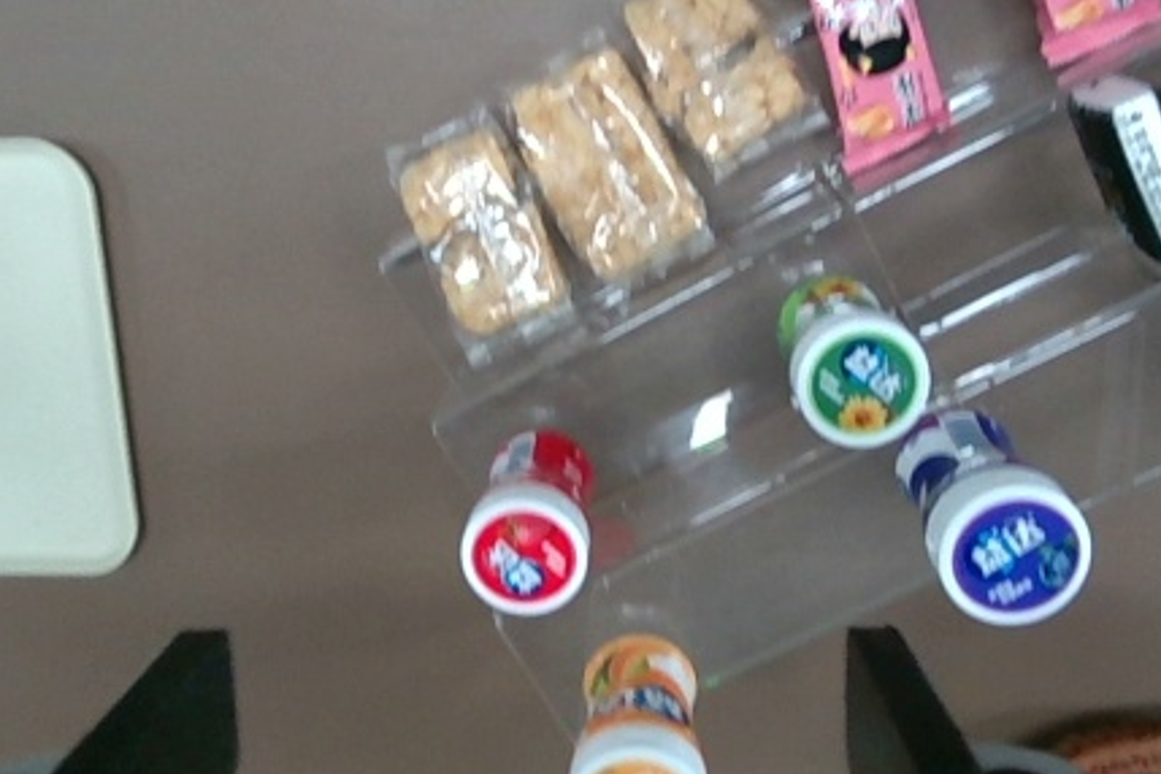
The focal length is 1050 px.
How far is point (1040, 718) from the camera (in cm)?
63.5
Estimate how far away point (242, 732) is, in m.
0.663
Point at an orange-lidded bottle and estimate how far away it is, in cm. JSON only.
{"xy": [642, 772], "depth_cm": 39.5}
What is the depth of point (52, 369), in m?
0.613
